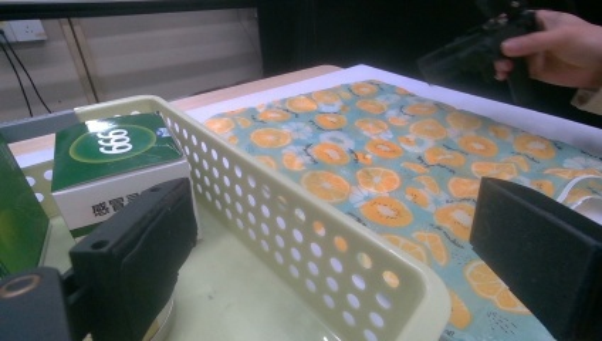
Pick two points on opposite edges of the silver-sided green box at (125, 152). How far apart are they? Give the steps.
Actual size ~ 8.5 cm
Endpoints: (52, 194), (166, 129)
Apparent size = sqrt((166 - 52)**2 + (194 - 129)**2) = 131 px
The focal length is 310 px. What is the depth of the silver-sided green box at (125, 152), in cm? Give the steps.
Depth = focal length * actual size / apparent size = 310 * 8.5 / 131 = 20.1 cm
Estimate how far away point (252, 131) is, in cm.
39.8
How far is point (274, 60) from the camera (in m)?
1.716
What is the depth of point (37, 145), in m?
0.396
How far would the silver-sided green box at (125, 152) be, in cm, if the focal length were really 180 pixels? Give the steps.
Depth = focal length * actual size / apparent size = 180 * 8.5 / 131 = 11.7 cm
